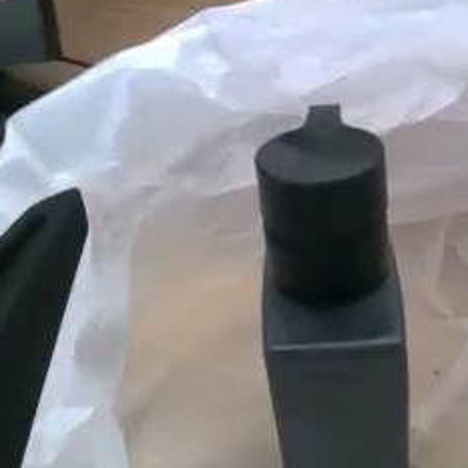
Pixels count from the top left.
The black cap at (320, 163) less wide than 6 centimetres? Yes.
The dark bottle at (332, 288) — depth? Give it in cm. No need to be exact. About 15 centimetres.
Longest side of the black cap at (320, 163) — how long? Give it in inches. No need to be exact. About 2 inches.
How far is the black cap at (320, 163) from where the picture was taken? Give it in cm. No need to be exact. About 15 centimetres.
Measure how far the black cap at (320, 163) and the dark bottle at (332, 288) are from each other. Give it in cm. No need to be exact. About 3 centimetres.
